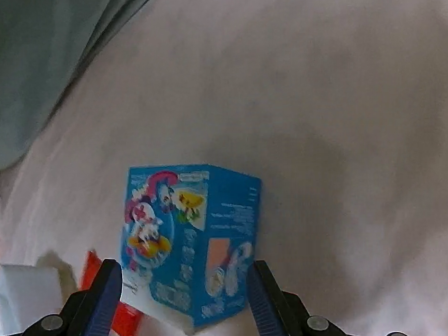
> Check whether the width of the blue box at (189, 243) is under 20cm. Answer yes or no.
yes
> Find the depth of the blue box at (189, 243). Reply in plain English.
From where the picture was taken, the blue box at (189, 243) is about 0.160m away.
